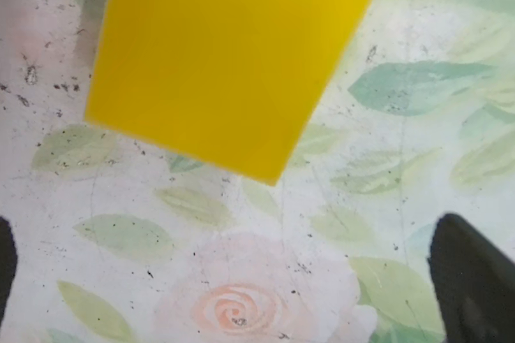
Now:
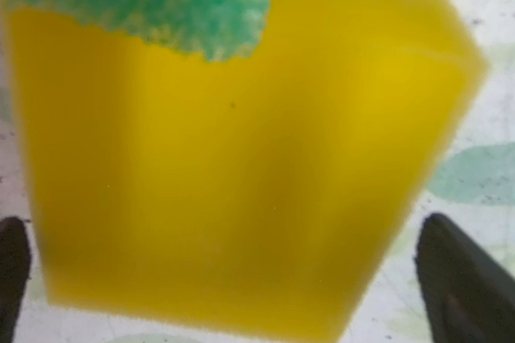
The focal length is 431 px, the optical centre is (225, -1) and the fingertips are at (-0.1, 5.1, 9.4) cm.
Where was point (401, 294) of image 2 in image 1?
[324, 191]
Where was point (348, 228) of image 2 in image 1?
[296, 77]
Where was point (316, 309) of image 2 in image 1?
[266, 152]
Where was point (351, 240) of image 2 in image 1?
[297, 89]
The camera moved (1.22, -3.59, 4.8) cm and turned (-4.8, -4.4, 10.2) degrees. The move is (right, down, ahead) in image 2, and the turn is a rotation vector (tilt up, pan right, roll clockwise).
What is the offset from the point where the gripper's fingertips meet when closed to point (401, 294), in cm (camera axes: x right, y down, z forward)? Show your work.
Same point in image 1: (324, 191)
Lens distortion: small
Corrected for the turn = (324, 191) rotated by (4.8, 4.4, -10.2) degrees = (385, 130)
Shift in y = 130 - 294 = -164 px
Pixels from centre = 130 - (-1) = 131 px
Depth = (focal length * move down - pixels from centre * move ahead) / shift = (431 * (-3.59) - 131 * 4.8) / (-164) = (-1547.29 - 628.8) / (-164) = -2176.09 / (-164) = 13.3 cm
Right of the camera ~ 5.4 cm
Down from the camera ~ 8.5 cm
Offset = (right, down, depth) - fingertips = (5.4, 8.5, 13.3) - (-0.1, 5.1, 9.4) = (5.5, 3.4, 3.9) cm
Between the fingers? no
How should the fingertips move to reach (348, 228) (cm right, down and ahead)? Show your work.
Same point in image 1: (296, 77)
Lens distortion: small
Corrected for the turn = (296, 77) rotated by (4.8, 4.4, -10.2) degrees = (339, 25)
Shift in y = 25 - 228 = -203 px
Pixels from centre = 25 - (-1) = 26 px
Depth = (focal length * move down - pixels from centre * move ahead) / shift = (431 * (-3.59) - 26 * 4.8) / (-203) = (-1547.29 - 124.8) / (-203) = -1672.09 / (-203) = 8.2 cm
Right of the camera ~ 2.4 cm
Down from the camera ~ 4.1 cm
Offset = (right, down, depth) - fingertips = (2.4, 4.1, 8.2) - (-0.1, 5.1, 9.4) = (2.5, -1.0, -1.2) cm
Between the fingers? maybe
